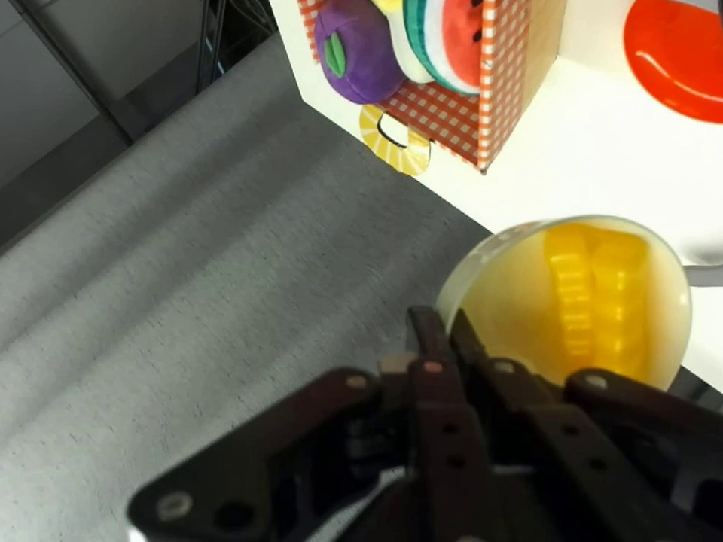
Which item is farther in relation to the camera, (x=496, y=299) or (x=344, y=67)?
(x=344, y=67)

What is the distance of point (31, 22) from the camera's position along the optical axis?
6.873 feet

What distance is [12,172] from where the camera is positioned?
239.3cm

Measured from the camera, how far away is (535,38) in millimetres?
349

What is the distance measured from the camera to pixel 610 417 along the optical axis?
0.116 meters

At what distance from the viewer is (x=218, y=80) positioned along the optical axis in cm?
158.4

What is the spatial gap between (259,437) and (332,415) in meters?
0.015

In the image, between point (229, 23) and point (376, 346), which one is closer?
point (376, 346)

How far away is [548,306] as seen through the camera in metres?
0.190

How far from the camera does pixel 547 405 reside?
10.8 cm

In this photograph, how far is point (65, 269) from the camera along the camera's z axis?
139.6 centimetres

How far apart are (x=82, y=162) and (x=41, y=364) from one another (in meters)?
1.619

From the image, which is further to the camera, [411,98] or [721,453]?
[411,98]

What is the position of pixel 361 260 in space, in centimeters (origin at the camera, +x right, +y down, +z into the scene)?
(-0.2, -2.4, 128.1)

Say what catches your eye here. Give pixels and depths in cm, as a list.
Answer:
- white bowl (507, 302): 18.8 cm
- red plate (682, 71): 32.8 cm
- tabletop (600, 165): 45.3 cm

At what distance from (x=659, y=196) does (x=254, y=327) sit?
962mm

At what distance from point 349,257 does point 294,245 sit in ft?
0.468

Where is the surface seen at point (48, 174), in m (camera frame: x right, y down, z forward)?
(-1.466, -0.454, 2.517)
